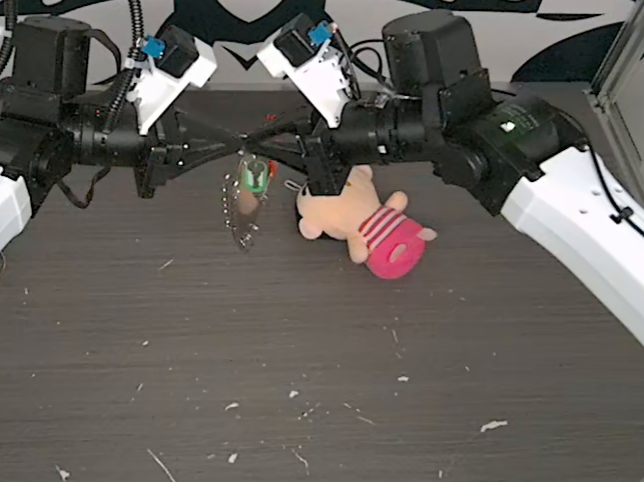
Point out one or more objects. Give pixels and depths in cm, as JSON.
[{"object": "pink plush doll", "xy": [380, 236], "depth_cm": 98.7}]
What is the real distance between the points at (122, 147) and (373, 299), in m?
0.473
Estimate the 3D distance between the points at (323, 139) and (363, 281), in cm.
42.3
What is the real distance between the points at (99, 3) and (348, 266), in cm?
54.3
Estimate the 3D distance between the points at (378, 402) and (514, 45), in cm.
64.4
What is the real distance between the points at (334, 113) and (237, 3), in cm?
56.7
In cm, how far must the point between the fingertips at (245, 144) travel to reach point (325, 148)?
10.8
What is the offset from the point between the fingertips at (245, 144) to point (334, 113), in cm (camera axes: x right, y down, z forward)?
7.2, -2.4, -8.0
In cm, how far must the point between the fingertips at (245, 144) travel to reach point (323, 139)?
11.1
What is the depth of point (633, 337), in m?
0.505
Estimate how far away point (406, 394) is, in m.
0.915
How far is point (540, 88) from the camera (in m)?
1.262
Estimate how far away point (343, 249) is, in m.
1.012
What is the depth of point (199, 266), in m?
1.028
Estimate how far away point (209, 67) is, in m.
0.648
